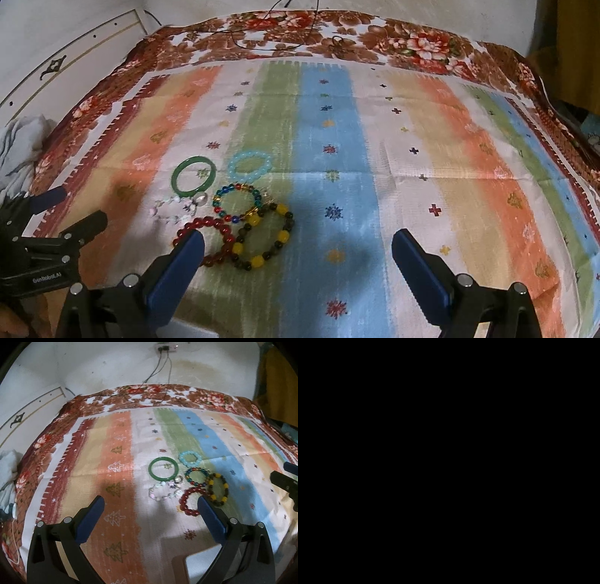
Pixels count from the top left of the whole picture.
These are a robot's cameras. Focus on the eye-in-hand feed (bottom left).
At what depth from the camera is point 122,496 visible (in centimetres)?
23.0

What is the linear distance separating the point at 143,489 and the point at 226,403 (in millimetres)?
1005

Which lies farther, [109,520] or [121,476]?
[121,476]

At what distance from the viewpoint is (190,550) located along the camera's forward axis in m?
0.150

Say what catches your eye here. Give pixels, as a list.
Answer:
- smooth shiny green bangle [163,469]

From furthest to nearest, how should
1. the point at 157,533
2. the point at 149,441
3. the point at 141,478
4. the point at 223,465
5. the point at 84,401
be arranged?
the point at 84,401 → the point at 149,441 → the point at 223,465 → the point at 141,478 → the point at 157,533

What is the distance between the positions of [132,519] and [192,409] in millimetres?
659

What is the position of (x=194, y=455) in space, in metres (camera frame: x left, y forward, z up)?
(-0.129, 0.322, 0.028)

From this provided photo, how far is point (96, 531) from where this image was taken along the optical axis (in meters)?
0.169

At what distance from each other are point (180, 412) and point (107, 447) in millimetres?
424

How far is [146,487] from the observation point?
9.72 inches

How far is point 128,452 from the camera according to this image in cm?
32.6

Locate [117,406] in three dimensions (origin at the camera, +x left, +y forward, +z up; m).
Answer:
(0.205, 0.605, 0.350)

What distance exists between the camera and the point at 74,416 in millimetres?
542

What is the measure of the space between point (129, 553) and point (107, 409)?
0.686 meters

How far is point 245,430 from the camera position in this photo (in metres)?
0.483

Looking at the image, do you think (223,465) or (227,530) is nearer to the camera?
(227,530)

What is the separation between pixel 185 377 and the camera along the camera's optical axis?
0.764 metres
